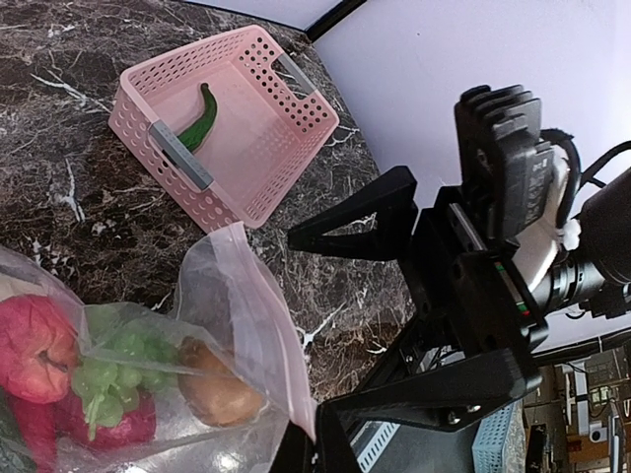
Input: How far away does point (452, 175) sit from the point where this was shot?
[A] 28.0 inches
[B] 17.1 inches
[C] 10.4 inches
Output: A
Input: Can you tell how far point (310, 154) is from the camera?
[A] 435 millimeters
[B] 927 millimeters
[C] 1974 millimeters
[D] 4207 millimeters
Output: A
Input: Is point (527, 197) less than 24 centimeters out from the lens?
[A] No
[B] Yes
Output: B
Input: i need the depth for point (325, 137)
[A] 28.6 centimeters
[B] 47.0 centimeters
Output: B
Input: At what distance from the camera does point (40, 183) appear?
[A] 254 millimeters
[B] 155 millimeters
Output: A
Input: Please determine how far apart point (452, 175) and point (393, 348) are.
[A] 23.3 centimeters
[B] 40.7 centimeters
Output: B
